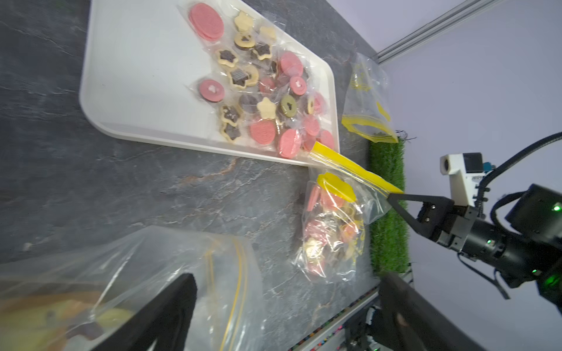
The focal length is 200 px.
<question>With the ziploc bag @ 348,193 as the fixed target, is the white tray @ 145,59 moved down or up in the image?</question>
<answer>Down</answer>
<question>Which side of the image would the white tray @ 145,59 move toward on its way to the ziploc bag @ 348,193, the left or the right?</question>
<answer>Right</answer>
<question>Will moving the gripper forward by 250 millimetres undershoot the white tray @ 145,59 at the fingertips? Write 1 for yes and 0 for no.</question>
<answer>0</answer>
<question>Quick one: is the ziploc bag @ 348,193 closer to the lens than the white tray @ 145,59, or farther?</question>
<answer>Farther</answer>
